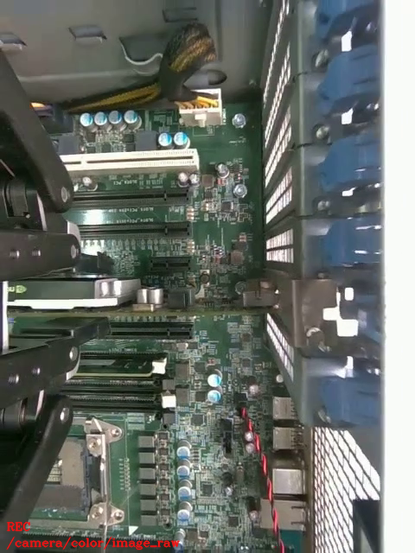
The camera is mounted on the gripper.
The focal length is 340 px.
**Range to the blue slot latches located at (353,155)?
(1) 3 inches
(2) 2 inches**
1

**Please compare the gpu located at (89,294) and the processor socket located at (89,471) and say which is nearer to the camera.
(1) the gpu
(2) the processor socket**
1

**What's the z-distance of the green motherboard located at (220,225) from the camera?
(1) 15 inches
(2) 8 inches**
2

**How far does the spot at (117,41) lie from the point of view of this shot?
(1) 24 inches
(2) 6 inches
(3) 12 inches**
2

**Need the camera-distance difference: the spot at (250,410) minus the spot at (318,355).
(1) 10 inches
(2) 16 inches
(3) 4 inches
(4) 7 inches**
3

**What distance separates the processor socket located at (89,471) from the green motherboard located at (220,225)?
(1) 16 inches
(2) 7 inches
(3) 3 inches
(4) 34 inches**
2

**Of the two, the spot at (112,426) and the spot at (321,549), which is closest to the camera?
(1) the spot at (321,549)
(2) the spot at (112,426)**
1

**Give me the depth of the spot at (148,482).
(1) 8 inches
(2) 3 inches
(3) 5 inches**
1

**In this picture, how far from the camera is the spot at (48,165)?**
4 inches

